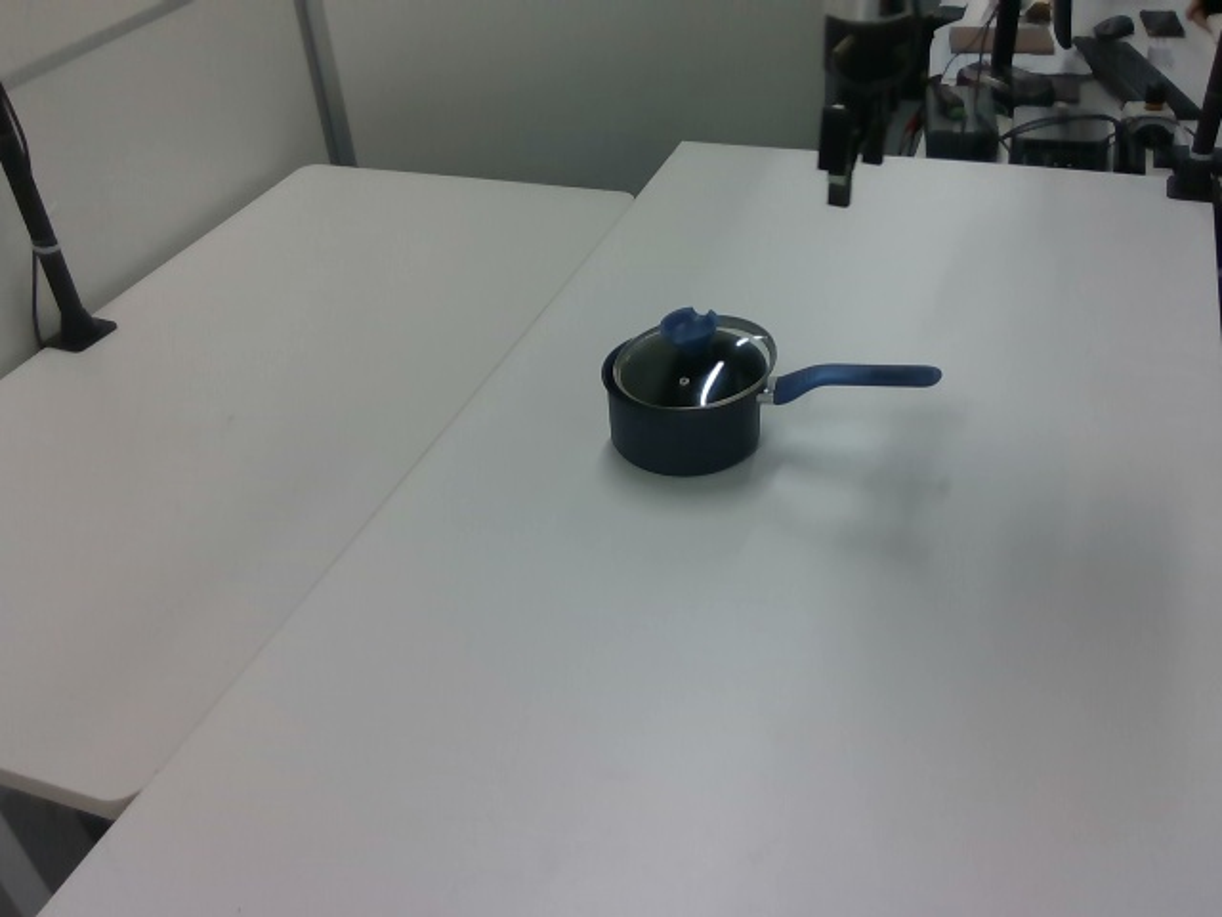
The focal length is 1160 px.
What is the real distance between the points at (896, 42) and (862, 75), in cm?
3.8
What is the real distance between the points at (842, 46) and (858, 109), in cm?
5.6
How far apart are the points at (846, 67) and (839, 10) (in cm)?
5.1
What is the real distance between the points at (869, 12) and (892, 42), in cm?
4.0
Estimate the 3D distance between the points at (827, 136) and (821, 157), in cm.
2.0
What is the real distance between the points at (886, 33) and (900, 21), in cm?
2.8
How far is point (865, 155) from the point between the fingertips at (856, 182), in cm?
4.4
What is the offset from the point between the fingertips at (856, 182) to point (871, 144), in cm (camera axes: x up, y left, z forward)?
4.1, -1.8, 1.5
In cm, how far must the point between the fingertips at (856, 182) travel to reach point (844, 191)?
5.3
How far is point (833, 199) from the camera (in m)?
1.08
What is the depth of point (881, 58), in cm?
100.8
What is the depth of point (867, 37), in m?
1.00
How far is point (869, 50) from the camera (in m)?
1.00
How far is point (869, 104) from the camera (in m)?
1.05
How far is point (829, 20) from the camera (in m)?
1.02
